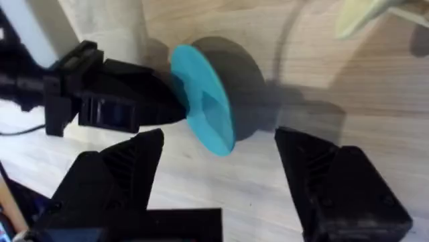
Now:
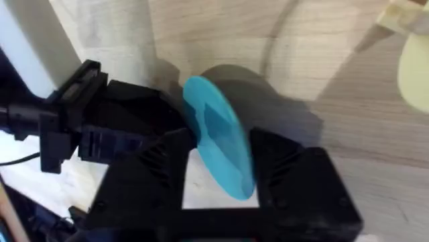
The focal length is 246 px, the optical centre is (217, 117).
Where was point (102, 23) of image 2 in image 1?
[98, 8]
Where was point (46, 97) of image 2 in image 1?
[49, 67]
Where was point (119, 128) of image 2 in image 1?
[114, 94]
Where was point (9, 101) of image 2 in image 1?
[16, 72]
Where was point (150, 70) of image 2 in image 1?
[142, 50]
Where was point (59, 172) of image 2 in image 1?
[61, 136]
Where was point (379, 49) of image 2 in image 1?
[336, 12]
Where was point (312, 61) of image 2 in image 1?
[282, 28]
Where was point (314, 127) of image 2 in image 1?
[287, 88]
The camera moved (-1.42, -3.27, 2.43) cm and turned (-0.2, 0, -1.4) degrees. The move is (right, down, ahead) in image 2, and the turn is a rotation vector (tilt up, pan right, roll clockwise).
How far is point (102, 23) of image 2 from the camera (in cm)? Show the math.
Match in image 1: (98, 8)
Lens distortion: small
Corrected for the turn = (98, 8) rotated by (0.2, 0, 1.4) degrees = (101, 4)
Shift in y = 4 − 23 = -19 px
Pixels from centre = 4 − 117 = -113 px
Depth = (focal length × move down − pixels from centre × move ahead) ÷ shift = (246 × (-3.27) − (-113) × 2.43) ÷ (-19) = (-804.42 − (-274.59)) ÷ (-19) = -529.83 ÷ (-19) = 27.9 cm
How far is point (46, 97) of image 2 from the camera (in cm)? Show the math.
Match in image 1: (49, 67)
Lens distortion: small
Corrected for the turn = (49, 67) rotated by (0.2, 0, 1.4) degrees = (50, 62)
Shift in y = 62 − 97 = -35 px
Pixels from centre = 62 − 117 = -55 px
Depth = (focal length × move down − pixels from centre × move ahead) ÷ shift = (246 × (-3.27) − (-55) × 2.43) ÷ (-35) = (-804.42 − (-133.65)) ÷ (-35) = -670.77 ÷ (-35) = 19.2 cm
